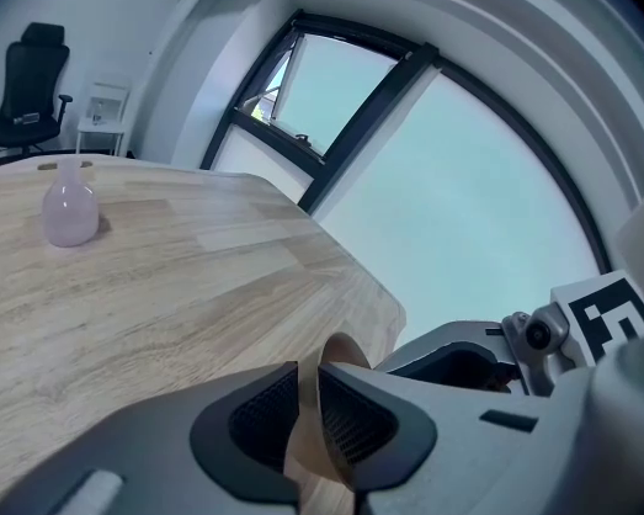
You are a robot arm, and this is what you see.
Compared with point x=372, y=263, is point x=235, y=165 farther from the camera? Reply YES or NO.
YES.

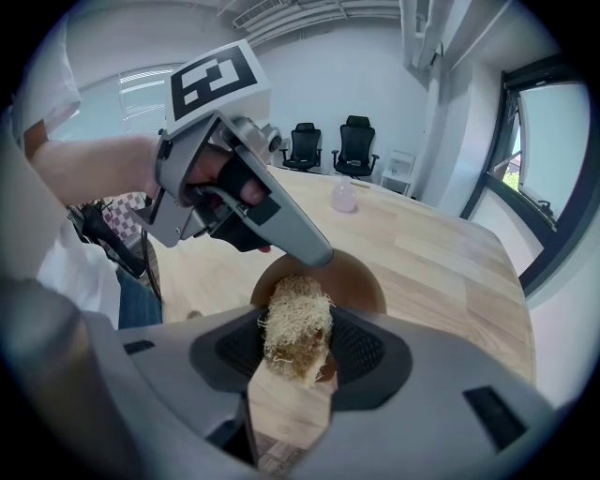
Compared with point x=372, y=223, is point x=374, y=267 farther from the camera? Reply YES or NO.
NO.

